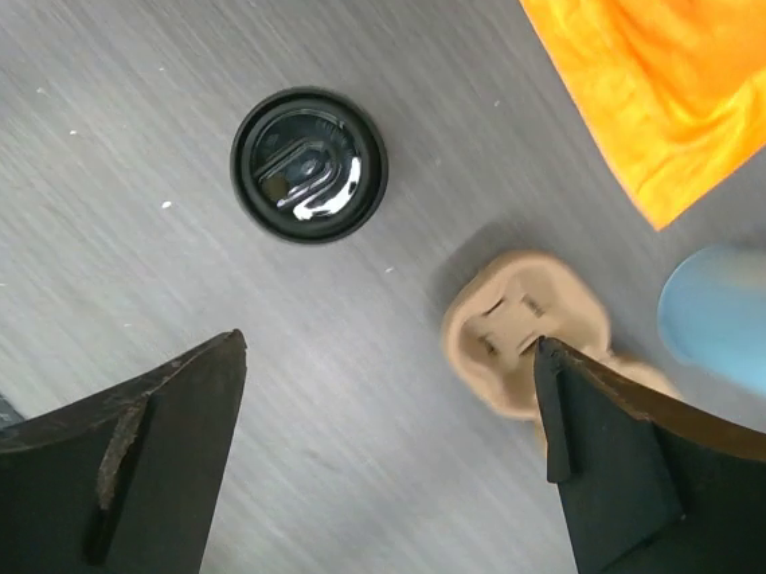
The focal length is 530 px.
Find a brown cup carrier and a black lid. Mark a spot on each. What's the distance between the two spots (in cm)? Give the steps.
Brown cup carrier: pixel (527, 296), depth ≈ 40.4 cm
Black lid: pixel (309, 168), depth ≈ 29.1 cm
Difference across the image ≈ 16.5 cm
Depth difference = 40.4 − 29.1 = 11.3 cm
Straight-line distance = √(difference across the image² + depth difference²) = √(16.5² + 11.3²) = 20.0 cm
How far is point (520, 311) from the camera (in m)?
0.41
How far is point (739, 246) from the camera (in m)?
0.44
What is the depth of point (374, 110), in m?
0.40
